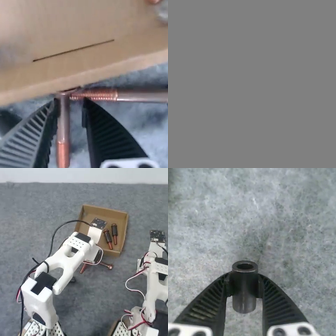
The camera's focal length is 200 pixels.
Along the viewing direction, how far away is the copper bolt at (63, 129)?
~5.1 inches
Is the spot at pixel (30, 140) located more distant from the camera compared to the spot at pixel (4, 61)? (yes/no)
no
Please tell me the depth of the spot at pixel (146, 59) as seen from the camera.
~3.4 inches
